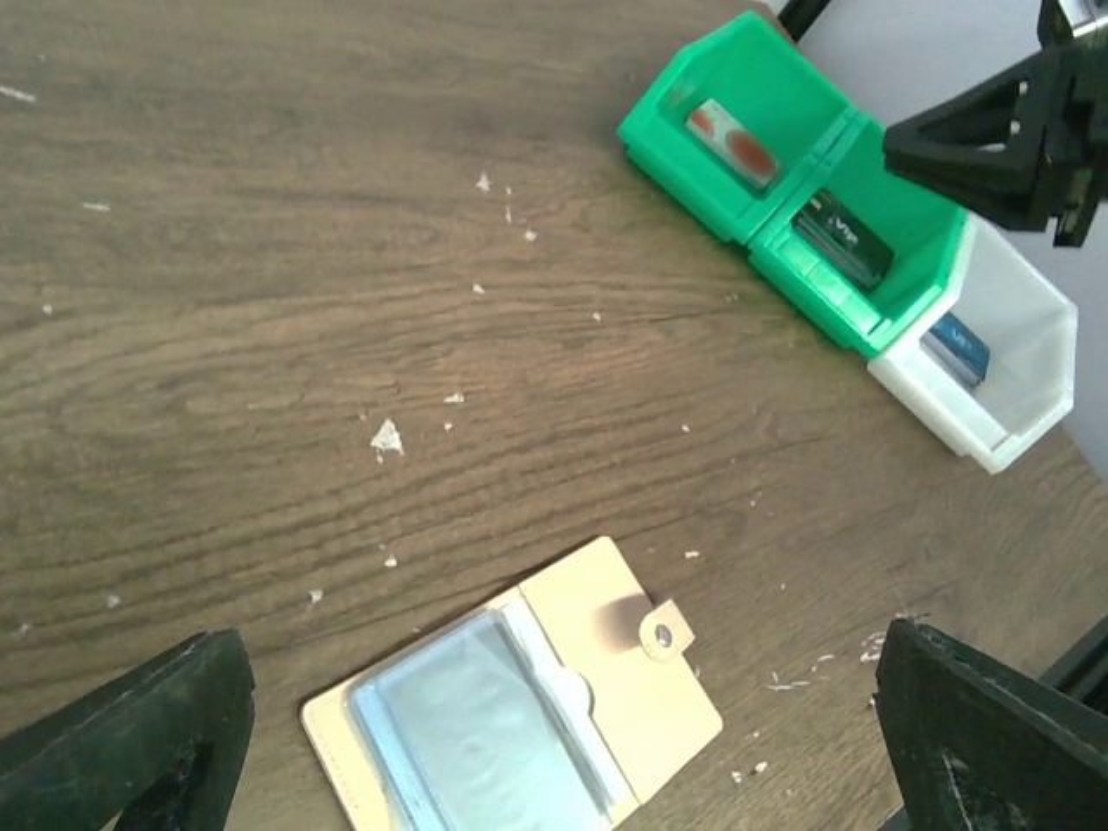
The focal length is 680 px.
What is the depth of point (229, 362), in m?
0.297
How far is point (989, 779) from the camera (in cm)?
7.1
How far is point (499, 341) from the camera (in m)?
0.369
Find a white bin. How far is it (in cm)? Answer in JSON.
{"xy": [1001, 298], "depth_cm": 56.4}
